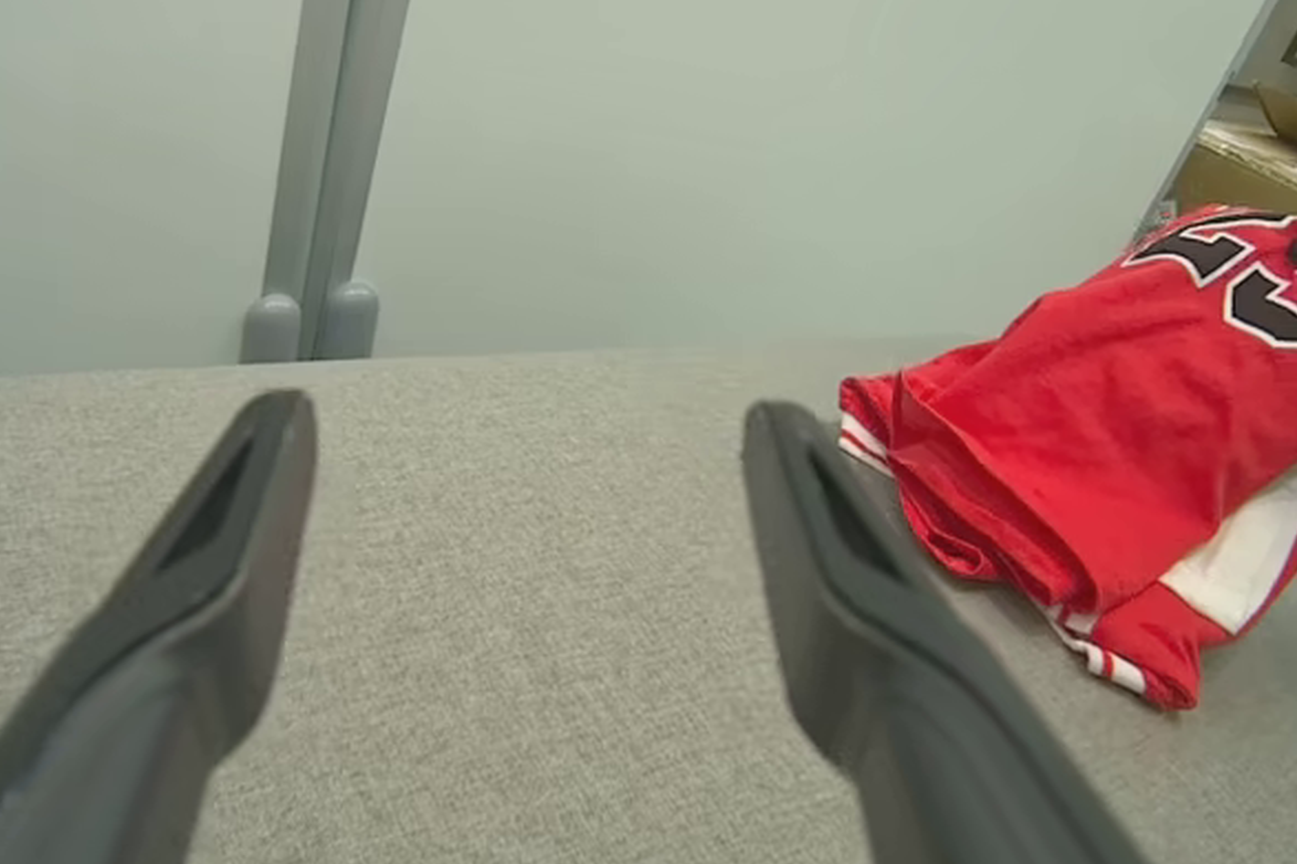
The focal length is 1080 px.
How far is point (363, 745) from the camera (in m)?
0.263
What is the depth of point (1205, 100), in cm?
101.3
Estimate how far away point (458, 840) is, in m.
0.247
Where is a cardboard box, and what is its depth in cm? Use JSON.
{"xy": [1287, 160], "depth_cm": 108.8}
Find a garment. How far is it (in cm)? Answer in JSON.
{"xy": [1130, 451], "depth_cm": 39.5}
